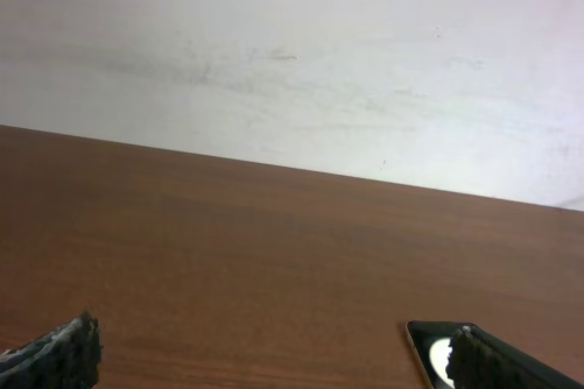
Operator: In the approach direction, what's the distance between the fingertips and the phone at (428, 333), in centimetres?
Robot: Roughly 18.2 cm.
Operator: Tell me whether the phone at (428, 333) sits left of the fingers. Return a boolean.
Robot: false
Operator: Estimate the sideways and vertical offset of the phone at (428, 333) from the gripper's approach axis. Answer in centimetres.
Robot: 13.0 cm to the right and 17.3 cm down.
